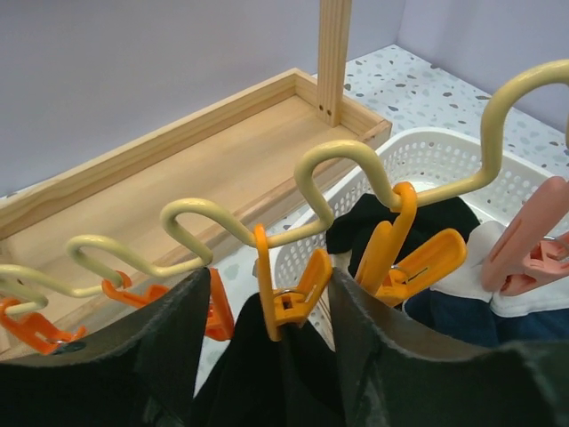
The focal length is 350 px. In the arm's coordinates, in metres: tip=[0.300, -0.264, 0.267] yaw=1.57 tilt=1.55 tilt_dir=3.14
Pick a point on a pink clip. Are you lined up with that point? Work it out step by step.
Pink clip: at (524, 249)
Where the gripper would land if lowered straight down: (290, 406)
Gap right in the image ≈ 0.089 m
Gap up in the image ≈ -0.011 m, after correcting for the viewing angle (in raw pixels, the point is above the landing spot)
Image right, in the arm's axes = (cos(yaw), sin(yaw)) = (cos(1.57), sin(1.57)) = (0.001, 1.000)
Image up, in the arm's axes = (-sin(yaw), cos(yaw)) = (-1.000, 0.001)
Move = gap right × image right + gap up × image up = 0.089 × (0.001, 1.000) + (-0.011) × (-1.000, 0.001) = (0.011, 0.089) m
Target = tip + move = (0.300, -0.264) + (0.011, 0.089) = (0.311, -0.175) m
Distance to move = √(0.011² + 0.089²) = 0.090 m
Lined up (within 0.02 m)? 0.090 ≥ 0.02, so no
